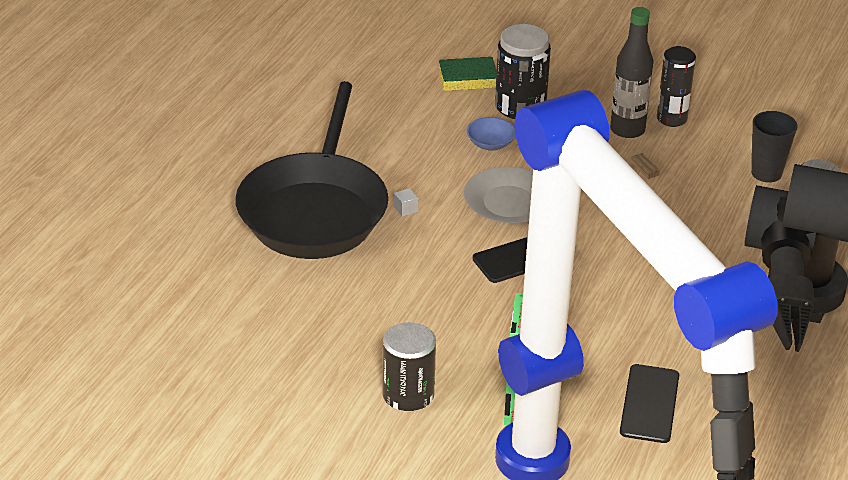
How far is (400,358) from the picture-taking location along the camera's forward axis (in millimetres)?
2607

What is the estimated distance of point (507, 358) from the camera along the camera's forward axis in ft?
8.12

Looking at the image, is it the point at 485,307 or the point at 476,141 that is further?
the point at 476,141

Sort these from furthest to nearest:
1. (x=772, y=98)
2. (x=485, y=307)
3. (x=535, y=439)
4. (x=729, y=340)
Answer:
(x=772, y=98) → (x=485, y=307) → (x=535, y=439) → (x=729, y=340)

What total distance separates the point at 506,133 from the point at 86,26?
0.81 meters

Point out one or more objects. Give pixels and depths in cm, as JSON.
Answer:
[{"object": "pan", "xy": [313, 198], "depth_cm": 304.1}, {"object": "jar", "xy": [522, 68], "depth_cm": 315.5}]

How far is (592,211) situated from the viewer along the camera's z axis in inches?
119.58

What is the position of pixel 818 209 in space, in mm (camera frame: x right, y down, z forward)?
(551, -43, 2652)

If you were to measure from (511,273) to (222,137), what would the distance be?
58.6 centimetres

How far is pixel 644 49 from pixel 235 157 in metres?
0.69

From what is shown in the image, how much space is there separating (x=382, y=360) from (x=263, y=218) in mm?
375

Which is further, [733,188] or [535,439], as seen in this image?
[733,188]

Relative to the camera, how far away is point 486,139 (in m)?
3.18

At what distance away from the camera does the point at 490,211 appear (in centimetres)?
302.5

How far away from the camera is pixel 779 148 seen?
10.020 feet

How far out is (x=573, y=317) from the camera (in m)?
2.84

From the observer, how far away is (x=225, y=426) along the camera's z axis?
2644mm

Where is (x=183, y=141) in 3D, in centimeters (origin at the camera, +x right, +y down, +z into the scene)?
(-40.1, -16.4, 316.0)
